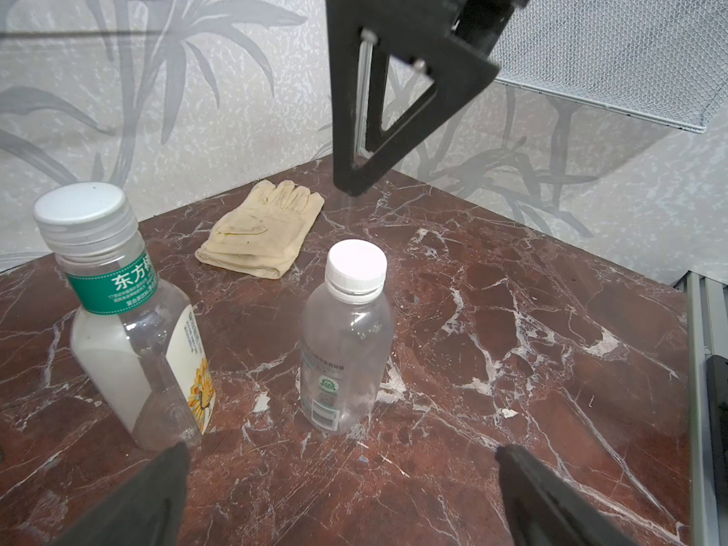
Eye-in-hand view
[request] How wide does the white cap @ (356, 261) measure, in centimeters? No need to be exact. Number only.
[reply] 4
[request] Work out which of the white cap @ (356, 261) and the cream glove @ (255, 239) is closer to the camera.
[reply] white cap
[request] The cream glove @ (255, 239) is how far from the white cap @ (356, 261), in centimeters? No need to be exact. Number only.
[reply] 32
